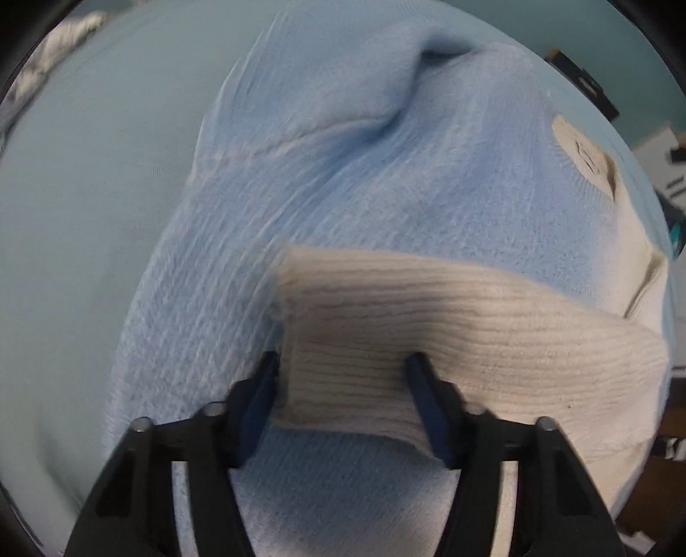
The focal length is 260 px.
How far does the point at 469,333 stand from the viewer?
0.385ft

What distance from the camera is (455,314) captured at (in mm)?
117

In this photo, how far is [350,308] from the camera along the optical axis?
0.11 meters

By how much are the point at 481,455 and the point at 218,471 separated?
0.07m

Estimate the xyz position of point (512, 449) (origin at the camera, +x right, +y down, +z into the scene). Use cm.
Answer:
(4.7, 4.8, 5.8)

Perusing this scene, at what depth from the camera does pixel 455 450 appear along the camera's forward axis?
0.06m

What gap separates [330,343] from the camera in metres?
0.12

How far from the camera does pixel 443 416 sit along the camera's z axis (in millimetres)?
75

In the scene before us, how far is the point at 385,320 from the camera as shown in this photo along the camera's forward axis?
0.377 feet

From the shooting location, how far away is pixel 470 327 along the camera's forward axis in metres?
0.12

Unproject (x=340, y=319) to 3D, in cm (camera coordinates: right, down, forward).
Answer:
(-0.6, 1.2, 11.4)
